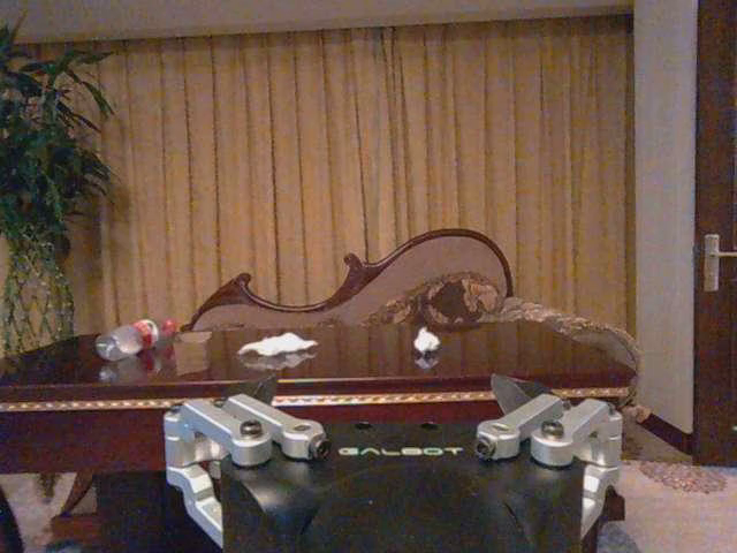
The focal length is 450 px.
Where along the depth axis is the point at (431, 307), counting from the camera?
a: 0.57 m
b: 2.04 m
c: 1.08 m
b: 2.04 m
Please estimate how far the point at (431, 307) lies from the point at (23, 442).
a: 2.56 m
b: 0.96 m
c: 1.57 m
c: 1.57 m
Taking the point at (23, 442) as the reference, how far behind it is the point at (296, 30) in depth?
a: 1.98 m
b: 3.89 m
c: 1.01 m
a: 1.98 m
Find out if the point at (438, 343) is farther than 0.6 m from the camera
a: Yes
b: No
a: Yes
